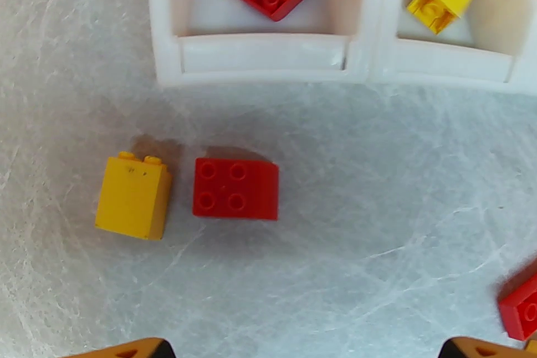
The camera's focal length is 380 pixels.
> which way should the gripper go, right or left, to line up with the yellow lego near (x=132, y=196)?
left
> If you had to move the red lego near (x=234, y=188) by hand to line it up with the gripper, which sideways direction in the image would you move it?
right
